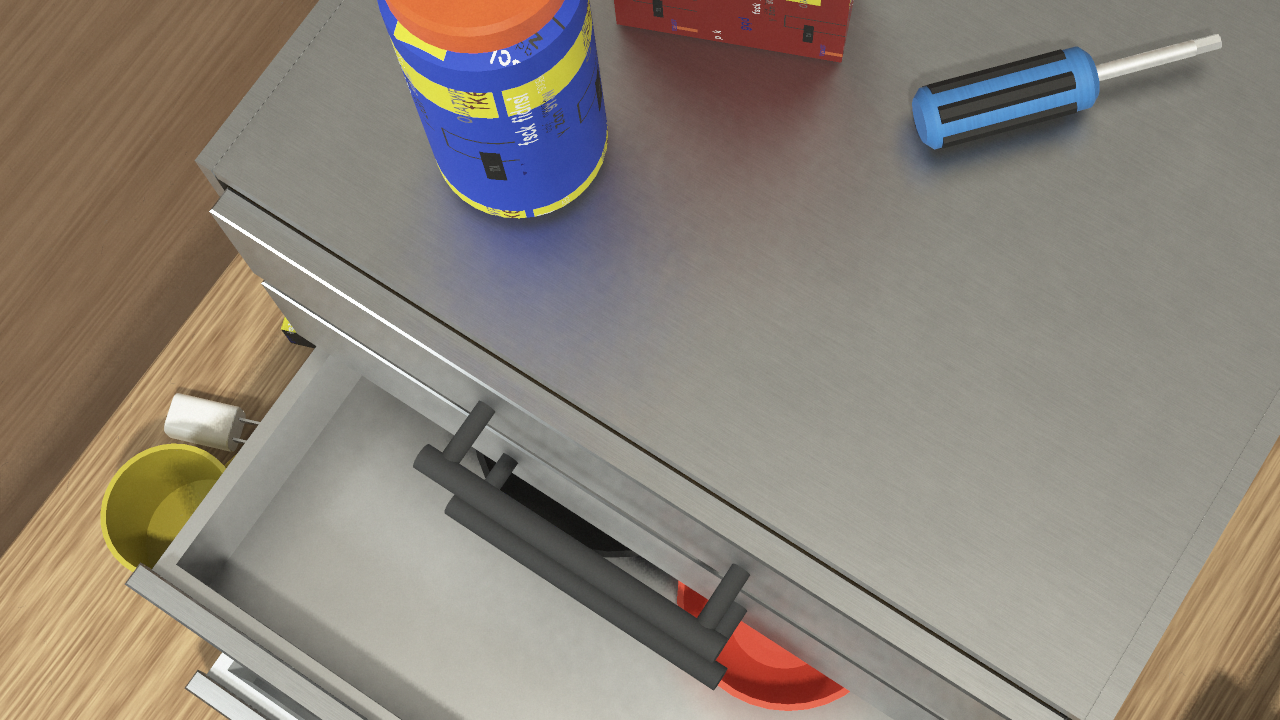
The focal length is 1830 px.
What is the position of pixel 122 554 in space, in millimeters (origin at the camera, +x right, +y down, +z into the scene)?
(-287, 108, 1015)

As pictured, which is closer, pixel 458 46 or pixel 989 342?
pixel 458 46

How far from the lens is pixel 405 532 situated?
0.901 meters

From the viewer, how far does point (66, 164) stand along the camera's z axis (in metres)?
2.010

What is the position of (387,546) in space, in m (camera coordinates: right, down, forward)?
(-0.124, 0.092, 0.900)

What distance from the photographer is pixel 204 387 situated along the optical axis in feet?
3.655

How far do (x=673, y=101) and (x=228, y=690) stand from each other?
46.4 cm

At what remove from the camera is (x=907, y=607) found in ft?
2.081

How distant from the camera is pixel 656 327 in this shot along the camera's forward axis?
0.668m

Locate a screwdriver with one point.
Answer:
[1028,91]

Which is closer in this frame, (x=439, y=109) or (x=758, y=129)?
(x=439, y=109)

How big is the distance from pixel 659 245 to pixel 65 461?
4.535ft

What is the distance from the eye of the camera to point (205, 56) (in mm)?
2042

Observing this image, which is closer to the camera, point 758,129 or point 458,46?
point 458,46

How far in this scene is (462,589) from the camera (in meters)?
0.892

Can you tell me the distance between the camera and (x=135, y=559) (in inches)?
41.13

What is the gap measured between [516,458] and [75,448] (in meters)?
1.257

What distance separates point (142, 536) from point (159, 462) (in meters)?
0.061
